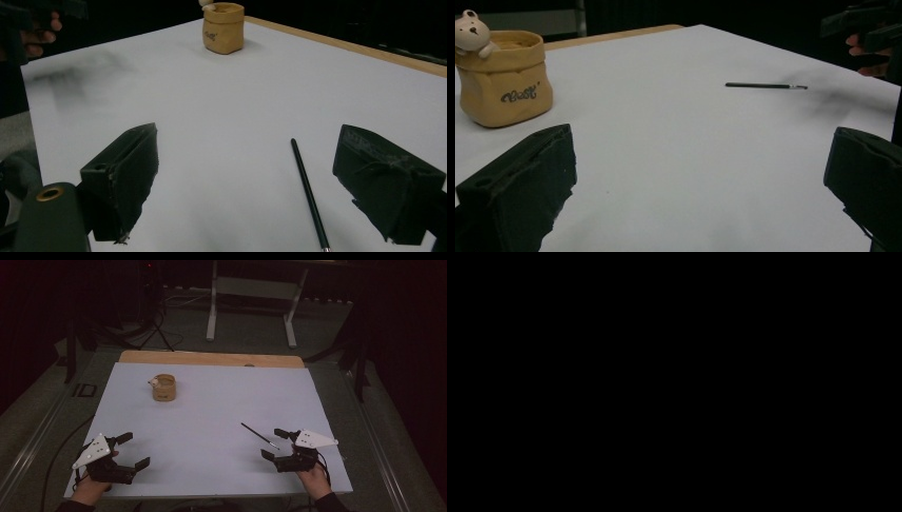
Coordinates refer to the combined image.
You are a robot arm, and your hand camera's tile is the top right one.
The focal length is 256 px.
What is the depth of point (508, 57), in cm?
23.1
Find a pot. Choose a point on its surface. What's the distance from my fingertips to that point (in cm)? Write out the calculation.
Where the fingertips would meet: pixel (698, 143), depth ≈ 11.4 cm
Pot: pixel (503, 78), depth ≈ 23.6 cm
Ahead = object depth − fingertip depth = 23.6 − 11.4 = 12.2 cm
Right of the fingertips ≈ -17.0 cm
Down from the fingertips ≈ -5.2 cm
Straight-line distance = √(ahead² + right² + down²) = √(12.2² + (-17.0)² + (-5.2)²) = 21.6 cm
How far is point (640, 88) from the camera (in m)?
0.364
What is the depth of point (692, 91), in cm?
37.9
